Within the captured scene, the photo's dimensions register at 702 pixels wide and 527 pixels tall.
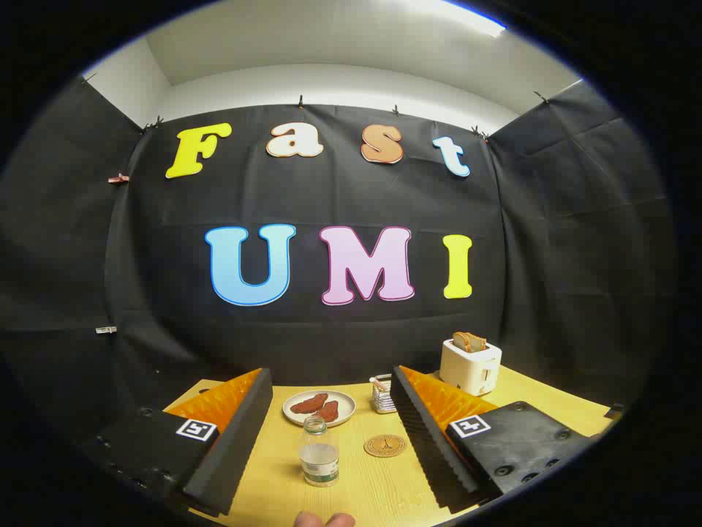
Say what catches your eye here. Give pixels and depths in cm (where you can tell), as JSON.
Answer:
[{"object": "plate", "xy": [292, 415], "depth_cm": 50.2}, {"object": "small clear bottle", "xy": [319, 452]}, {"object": "round coaster", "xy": [385, 445], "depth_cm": 36.5}]

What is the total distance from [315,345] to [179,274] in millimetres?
555

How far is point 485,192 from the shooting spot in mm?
1095

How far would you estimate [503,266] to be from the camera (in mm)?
1055

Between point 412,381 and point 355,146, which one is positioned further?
point 355,146

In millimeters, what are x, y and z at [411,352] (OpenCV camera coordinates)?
(235, 384, 836)

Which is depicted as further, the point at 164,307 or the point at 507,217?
the point at 507,217

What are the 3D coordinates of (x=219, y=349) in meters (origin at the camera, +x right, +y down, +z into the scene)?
(-0.451, 0.337, 0.685)

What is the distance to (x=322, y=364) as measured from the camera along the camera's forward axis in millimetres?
750

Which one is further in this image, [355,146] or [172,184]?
[355,146]

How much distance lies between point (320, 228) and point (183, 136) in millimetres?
830

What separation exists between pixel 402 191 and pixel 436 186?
20.0cm

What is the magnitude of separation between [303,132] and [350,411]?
46.70 inches

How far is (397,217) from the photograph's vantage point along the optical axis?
36.08 inches

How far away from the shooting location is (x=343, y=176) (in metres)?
0.889

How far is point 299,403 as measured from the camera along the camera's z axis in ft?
1.849

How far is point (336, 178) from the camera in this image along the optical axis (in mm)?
879

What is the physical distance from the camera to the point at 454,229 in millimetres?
987
